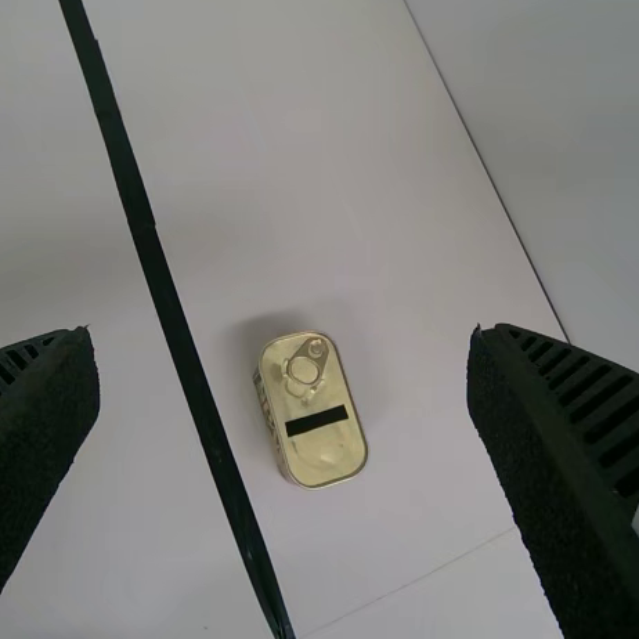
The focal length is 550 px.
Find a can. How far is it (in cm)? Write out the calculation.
Position in the image: (303, 393)
Edges: (286, 335), (331, 483)
Apparent span = sqrt((331 - 286)**2 + (483 - 335)**2) = 155 px
Real span ~ 10.1 cm
Distance from the camera = focal length * real span / apparent span = 550 * 10.1 / 155 = 35.8 cm
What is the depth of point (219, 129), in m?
0.456
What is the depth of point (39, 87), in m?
0.430
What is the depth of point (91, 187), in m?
0.417
